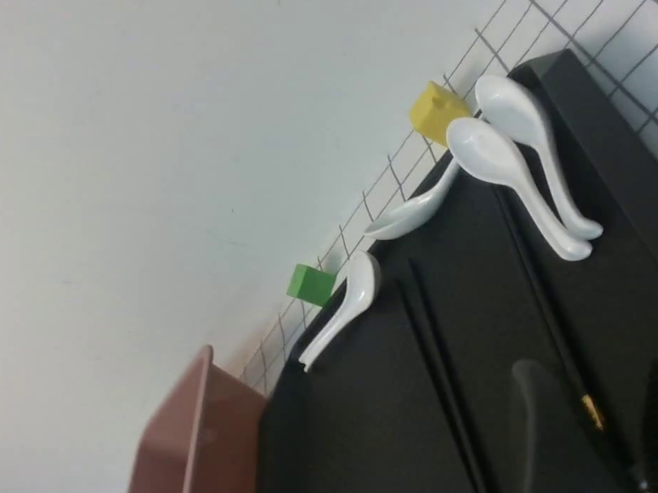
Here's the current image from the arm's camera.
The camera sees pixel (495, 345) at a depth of 0.38 meters.
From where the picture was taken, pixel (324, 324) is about 0.58 meters away.
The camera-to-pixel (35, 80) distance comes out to 0.57 meters.
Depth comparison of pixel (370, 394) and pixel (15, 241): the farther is pixel (15, 241).
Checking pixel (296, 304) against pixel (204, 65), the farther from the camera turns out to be pixel (296, 304).
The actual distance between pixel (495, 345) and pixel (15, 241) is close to 0.52 meters.
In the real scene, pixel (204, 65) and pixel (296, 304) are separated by 0.27 meters, point to point.
